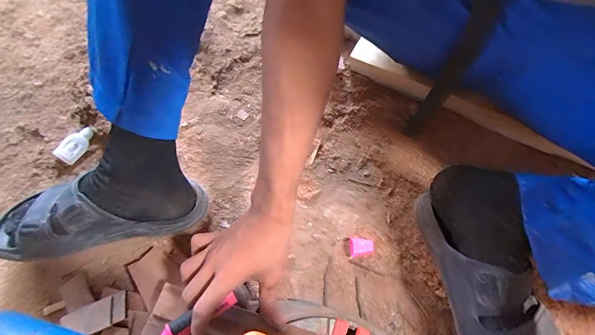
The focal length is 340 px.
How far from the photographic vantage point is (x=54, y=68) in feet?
2.054

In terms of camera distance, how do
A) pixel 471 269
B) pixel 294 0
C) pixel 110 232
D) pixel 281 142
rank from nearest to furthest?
1. pixel 294 0
2. pixel 281 142
3. pixel 471 269
4. pixel 110 232

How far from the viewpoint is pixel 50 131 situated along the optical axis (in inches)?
22.76

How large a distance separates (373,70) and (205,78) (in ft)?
0.981

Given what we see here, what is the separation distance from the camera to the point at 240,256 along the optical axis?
0.366 metres

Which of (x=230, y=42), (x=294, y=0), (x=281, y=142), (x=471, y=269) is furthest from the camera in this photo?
(x=230, y=42)

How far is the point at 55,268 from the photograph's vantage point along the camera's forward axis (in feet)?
1.542

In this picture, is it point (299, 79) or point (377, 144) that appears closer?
point (299, 79)

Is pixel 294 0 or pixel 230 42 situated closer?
pixel 294 0

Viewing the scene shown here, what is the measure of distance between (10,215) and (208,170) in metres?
0.271

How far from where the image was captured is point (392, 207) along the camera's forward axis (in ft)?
1.718

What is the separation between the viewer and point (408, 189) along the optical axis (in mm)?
534

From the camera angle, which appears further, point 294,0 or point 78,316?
point 78,316

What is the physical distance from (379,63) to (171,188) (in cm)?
37.5

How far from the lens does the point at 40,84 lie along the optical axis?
61.9 cm

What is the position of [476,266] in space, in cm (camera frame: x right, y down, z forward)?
(20.6, 11.4, 39.5)

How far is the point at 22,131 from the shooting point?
0.585 metres

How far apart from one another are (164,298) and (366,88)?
0.435 m

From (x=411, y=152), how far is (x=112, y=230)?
1.501 ft

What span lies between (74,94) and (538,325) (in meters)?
0.755

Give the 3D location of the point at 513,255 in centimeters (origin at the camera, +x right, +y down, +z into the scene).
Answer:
(24.8, 10.1, 39.2)

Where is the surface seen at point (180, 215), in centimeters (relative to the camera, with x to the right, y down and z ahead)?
(-16.0, 6.5, 46.8)

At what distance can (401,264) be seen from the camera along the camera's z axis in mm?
492
